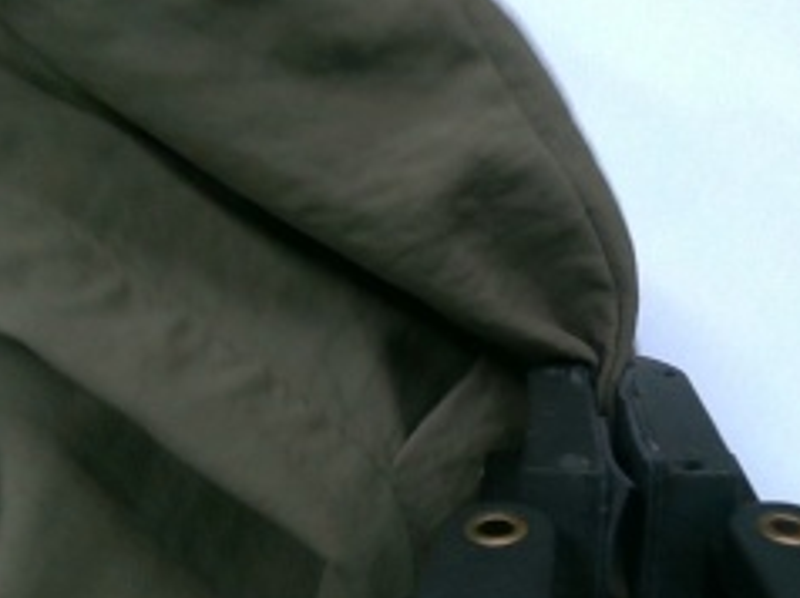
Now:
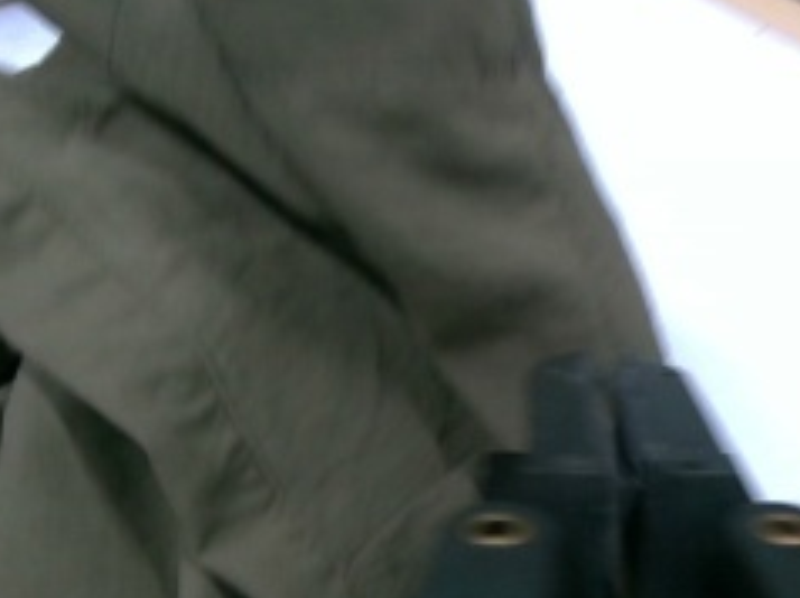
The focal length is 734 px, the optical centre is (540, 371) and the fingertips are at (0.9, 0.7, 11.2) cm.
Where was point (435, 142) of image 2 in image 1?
[297, 14]
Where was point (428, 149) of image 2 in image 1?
[292, 24]
